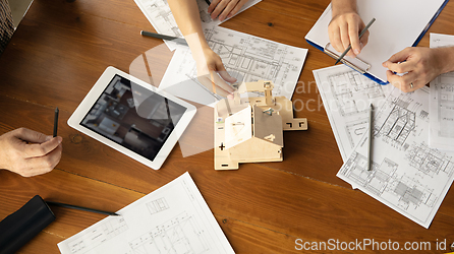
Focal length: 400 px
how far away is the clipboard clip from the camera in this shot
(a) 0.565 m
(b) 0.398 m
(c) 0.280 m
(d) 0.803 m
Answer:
d
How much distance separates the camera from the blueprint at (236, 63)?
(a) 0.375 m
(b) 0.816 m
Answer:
b
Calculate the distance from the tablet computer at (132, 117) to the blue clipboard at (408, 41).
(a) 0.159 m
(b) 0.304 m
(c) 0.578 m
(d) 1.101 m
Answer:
c
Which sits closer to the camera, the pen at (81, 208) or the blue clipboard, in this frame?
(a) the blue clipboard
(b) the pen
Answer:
b
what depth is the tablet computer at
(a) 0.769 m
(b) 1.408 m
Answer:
a
